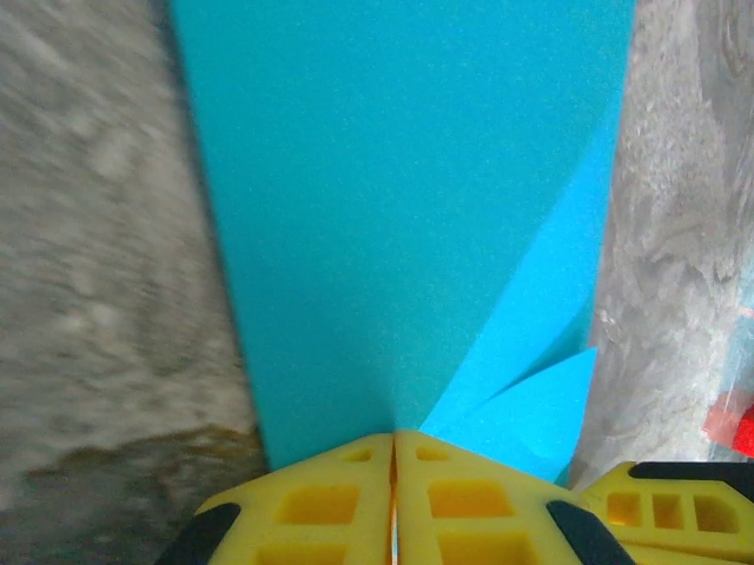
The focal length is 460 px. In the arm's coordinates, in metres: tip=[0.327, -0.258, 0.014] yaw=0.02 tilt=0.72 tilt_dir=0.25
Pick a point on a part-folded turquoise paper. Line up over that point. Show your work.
Part-folded turquoise paper: at (394, 146)
Where the gripper would land: (386, 455)
Gap right in the picture ≈ 0.000 m
Gap up in the picture ≈ 0.060 m
Picture right, in the arm's axes = (cos(yaw), sin(yaw)) = (cos(0.02), sin(0.02)) = (1.000, 0.020)
Picture up, in the arm's axes = (-sin(yaw), cos(yaw)) = (-0.020, 1.000)
Move = gap right × picture right + gap up × picture up = 0.000 × (1.000, 0.020) + 0.060 × (-0.020, 1.000) = (-0.001, 0.060) m
Target = tip + move = (0.327, -0.258) + (-0.001, 0.060) = (0.326, -0.198) m
Distance to move = √((-0.001)² + 0.060²) = 0.060 m
Lined up already (within 0.02 m)? 0.060 ≥ 0.02, so no
